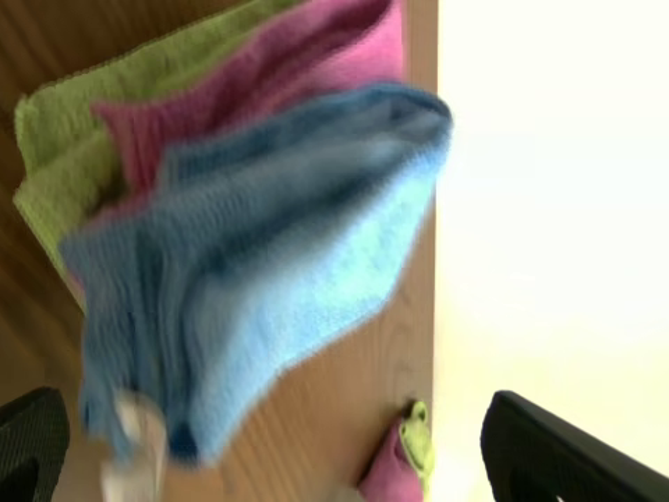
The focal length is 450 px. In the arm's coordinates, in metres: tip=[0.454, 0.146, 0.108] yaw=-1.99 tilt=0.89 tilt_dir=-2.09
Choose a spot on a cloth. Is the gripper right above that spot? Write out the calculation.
Cloth: pixel (328, 49)
Where the gripper would land: (8, 235)
Gap right in the picture ≈ 0.105 m
Gap up in the picture ≈ 0.057 m
Picture right, in the arm's axes = (cos(yaw), sin(yaw)) = (cos(-1.99), sin(-1.99)) = (-0.407, -0.913)
Picture up, in the arm's axes = (-sin(yaw), cos(yaw)) = (0.913, -0.407)
Move = gap right × picture right + gap up × picture up = 0.105 × (-0.407, -0.913) + 0.057 × (0.913, -0.407) = (0.009, -0.119) m
New position = tip + move = (0.454, 0.146) + (0.009, -0.119) = (0.463, 0.027) m
Distance to move = √(0.009² + (-0.119)²) = 0.119 m
Lined up (within 0.02 m)? 0.119 ≥ 0.02, so no
